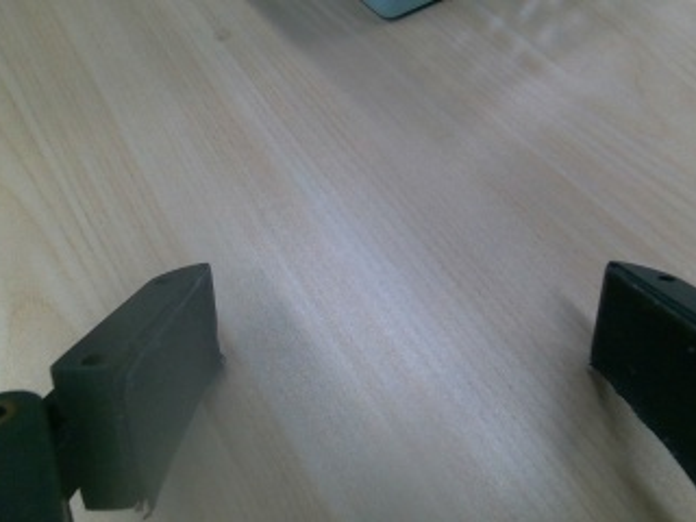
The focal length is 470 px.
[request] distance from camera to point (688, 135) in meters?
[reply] 0.126
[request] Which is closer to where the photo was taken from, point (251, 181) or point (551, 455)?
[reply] point (551, 455)
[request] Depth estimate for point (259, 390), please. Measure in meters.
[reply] 0.097
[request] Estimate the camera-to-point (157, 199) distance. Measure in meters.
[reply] 0.121
